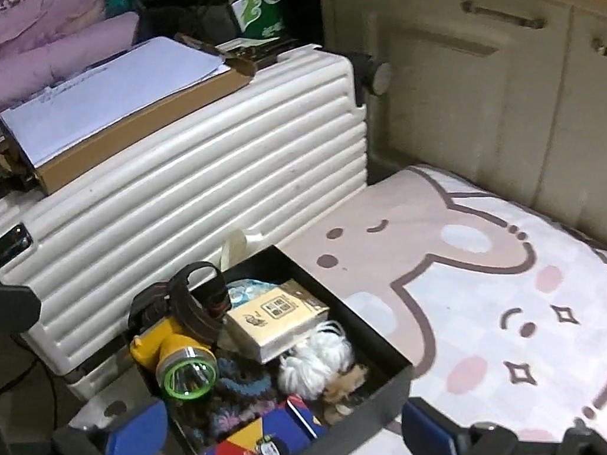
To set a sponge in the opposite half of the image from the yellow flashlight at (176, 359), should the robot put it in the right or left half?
right
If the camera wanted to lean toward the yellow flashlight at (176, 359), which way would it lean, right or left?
left
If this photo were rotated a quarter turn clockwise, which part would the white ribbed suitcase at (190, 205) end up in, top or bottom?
top
